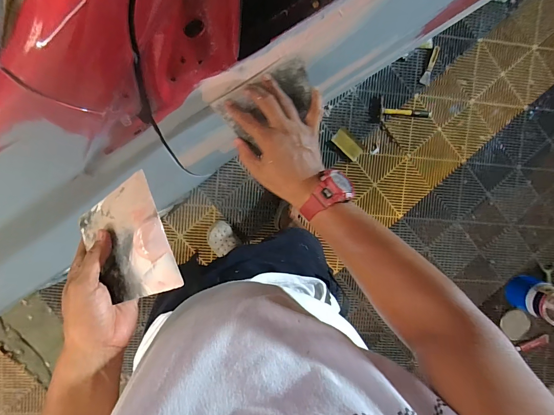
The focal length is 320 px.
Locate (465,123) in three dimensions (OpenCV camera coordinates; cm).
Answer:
(85.9, -38.1, 143.6)

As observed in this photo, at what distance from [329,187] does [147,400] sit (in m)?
0.300

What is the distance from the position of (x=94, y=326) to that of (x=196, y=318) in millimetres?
106

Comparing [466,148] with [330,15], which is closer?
[330,15]

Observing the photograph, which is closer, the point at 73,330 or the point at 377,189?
the point at 73,330

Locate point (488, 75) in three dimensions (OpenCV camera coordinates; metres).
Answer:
(0.965, -0.601, 1.438)

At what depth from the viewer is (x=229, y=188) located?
142.0 centimetres

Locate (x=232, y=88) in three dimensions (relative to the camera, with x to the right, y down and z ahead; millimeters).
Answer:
(-64, -172, 455)

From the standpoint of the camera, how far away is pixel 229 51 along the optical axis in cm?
40.7

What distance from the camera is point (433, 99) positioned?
1.427m

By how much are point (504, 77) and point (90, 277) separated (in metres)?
1.802

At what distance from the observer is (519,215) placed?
1.465 meters

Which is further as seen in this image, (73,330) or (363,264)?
(363,264)

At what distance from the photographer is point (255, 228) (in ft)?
4.678

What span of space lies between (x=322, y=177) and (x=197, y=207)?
1.044 metres

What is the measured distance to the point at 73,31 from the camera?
30.5 centimetres

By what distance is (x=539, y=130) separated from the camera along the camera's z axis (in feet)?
4.825

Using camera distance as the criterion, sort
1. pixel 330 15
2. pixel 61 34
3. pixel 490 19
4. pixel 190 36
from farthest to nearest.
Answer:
1. pixel 490 19
2. pixel 330 15
3. pixel 190 36
4. pixel 61 34

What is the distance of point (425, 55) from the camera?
4.574ft

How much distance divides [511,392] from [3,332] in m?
1.771

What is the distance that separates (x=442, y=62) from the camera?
4.646 ft

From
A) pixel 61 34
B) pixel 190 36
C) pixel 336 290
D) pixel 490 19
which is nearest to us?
pixel 61 34

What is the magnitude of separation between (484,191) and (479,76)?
0.528 m
